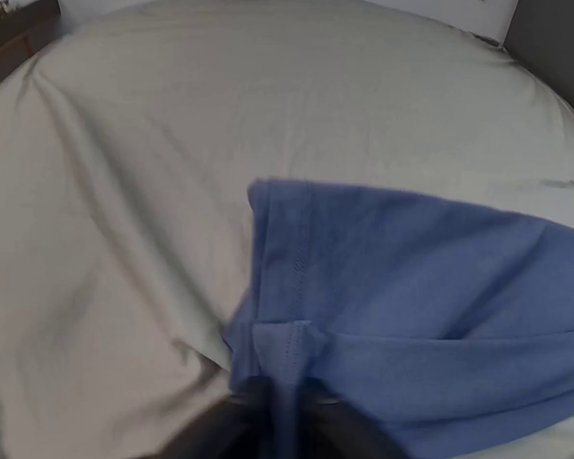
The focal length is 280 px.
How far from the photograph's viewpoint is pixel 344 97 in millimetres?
291

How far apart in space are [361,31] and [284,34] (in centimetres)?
19.5

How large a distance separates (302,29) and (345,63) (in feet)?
0.644

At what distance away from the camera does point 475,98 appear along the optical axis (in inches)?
14.02

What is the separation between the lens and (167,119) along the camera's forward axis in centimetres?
25.2

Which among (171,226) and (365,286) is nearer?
(365,286)

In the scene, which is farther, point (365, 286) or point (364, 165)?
point (364, 165)

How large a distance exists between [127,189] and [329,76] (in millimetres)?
276

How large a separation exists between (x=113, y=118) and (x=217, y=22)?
41.3 centimetres

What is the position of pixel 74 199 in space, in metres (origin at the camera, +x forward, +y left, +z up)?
(0.193, 0.183, 0.031)

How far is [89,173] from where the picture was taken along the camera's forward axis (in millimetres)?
205

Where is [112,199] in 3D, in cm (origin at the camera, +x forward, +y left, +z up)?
(19.1, 13.8, 2.7)

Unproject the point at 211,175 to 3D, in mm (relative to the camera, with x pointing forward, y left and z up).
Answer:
(207, 58, 42)

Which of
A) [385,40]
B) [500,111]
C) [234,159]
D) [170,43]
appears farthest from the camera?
[385,40]

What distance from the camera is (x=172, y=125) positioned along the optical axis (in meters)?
0.245

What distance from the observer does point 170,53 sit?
0.376 metres

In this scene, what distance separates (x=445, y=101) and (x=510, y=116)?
161 mm

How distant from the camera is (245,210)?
19.1 centimetres

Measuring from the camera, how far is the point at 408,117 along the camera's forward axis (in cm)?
27.8

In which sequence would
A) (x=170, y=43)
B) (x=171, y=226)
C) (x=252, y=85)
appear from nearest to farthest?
(x=171, y=226) → (x=252, y=85) → (x=170, y=43)

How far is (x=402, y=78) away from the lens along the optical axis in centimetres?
35.0

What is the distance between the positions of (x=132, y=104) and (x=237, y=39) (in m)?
0.243

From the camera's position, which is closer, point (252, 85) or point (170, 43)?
point (252, 85)
